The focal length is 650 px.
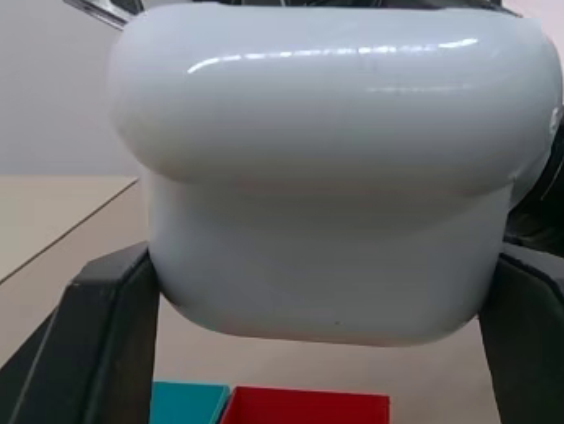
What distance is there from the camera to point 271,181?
7.4 cm

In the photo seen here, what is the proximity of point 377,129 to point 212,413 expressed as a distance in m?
0.254

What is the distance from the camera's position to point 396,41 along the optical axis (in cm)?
7.0

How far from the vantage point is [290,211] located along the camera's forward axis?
85 mm

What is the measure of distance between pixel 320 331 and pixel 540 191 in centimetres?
18.3

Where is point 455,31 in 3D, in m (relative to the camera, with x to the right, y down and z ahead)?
(0.019, -0.019, 0.071)

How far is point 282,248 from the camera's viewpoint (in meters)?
0.088

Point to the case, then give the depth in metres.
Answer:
(338, 188), 0.074 metres

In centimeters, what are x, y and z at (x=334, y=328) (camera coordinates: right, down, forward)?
(0.8, 1.7, 9.2)

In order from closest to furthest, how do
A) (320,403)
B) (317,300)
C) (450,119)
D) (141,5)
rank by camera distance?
1. (450,119)
2. (317,300)
3. (141,5)
4. (320,403)

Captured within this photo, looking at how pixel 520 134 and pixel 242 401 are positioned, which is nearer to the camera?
pixel 520 134

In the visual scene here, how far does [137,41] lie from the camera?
0.232 feet

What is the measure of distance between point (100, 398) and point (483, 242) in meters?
0.053

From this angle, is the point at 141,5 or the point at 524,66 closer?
the point at 524,66

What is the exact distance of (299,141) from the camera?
70 millimetres

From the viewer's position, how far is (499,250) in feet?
0.302

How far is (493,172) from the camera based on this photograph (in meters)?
0.072
